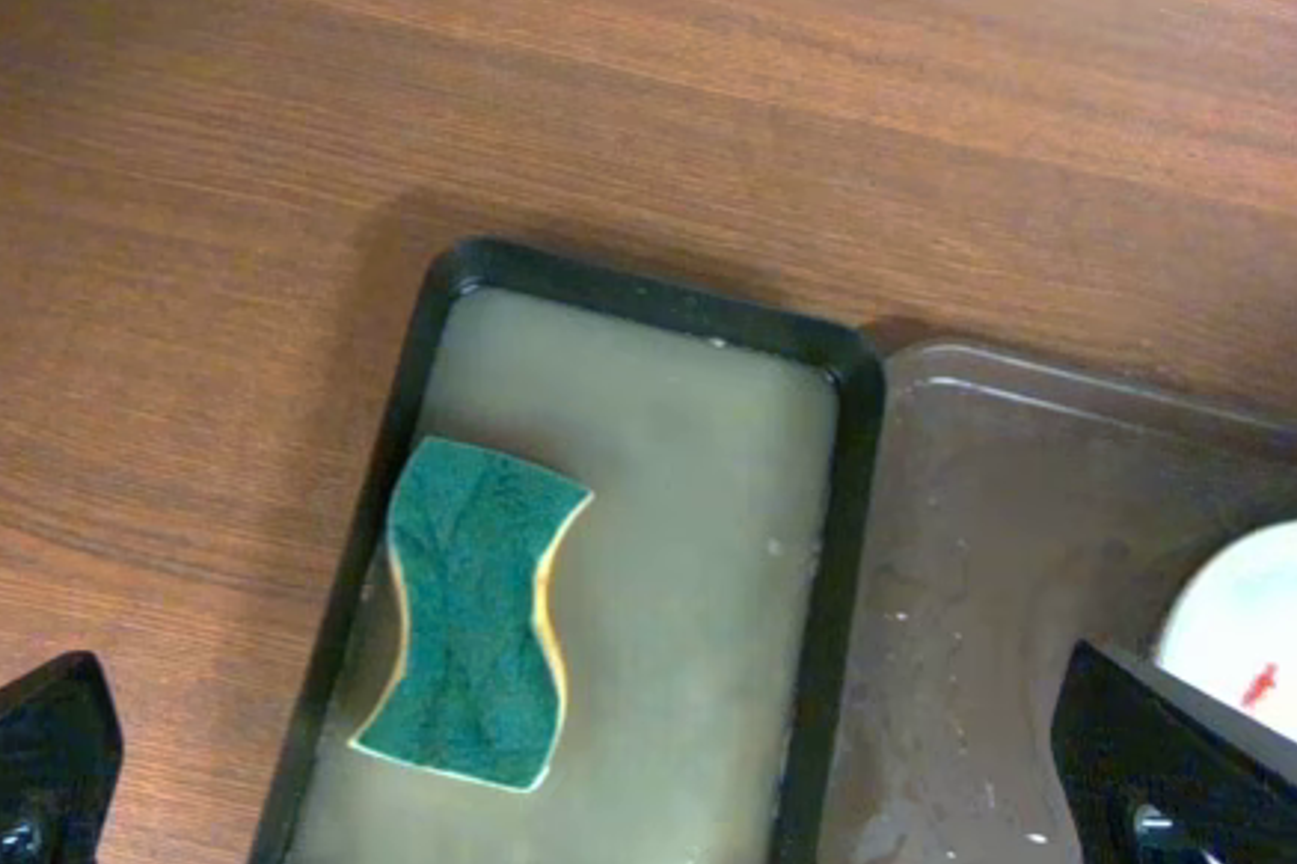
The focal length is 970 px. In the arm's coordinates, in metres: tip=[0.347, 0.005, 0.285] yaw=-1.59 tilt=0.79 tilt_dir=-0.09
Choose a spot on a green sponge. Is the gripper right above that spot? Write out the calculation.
Green sponge: pixel (467, 717)
Where the gripper would land: (528, 692)
Offset right in the image ≈ -0.021 m
Offset up in the image ≈ -0.008 m
Image right, in the arm's axes = (cos(yaw), sin(yaw)) = (cos(-1.59), sin(-1.59)) = (-0.019, -1.000)
Image up, in the arm's axes = (-sin(yaw), cos(yaw)) = (1.000, -0.019)
Move = offset right · image right + offset up · image up = -0.021 · (-0.019, -1.000) + (-0.008) · (1.000, -0.019) = (-0.008, 0.021) m
Target = tip + move = (0.347, 0.005) + (-0.008, 0.021) = (0.339, 0.026) m
Length of the move = √((-0.008)² + 0.021²) = 0.022 m
Lined up (within 0.02 m)? 0.022 ≥ 0.02, so no
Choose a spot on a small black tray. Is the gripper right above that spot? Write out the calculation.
Small black tray: pixel (503, 265)
Where the gripper would land: (528, 692)
Offset right in the image ≈ -0.016 m
Offset up in the image ≈ 0.172 m
Image right, in the arm's axes = (cos(yaw), sin(yaw)) = (cos(-1.59), sin(-1.59)) = (-0.019, -1.000)
Image up, in the arm's axes = (-sin(yaw), cos(yaw)) = (1.000, -0.019)
Move = offset right · image right + offset up · image up = -0.016 · (-0.019, -1.000) + 0.172 · (1.000, -0.019) = (0.172, 0.013) m
Target = tip + move = (0.347, 0.005) + (0.172, 0.013) = (0.519, 0.018) m
Length of the move = √(0.172² + 0.013²) = 0.172 m
Lined up (within 0.02 m)? 0.172 ≥ 0.02, so no
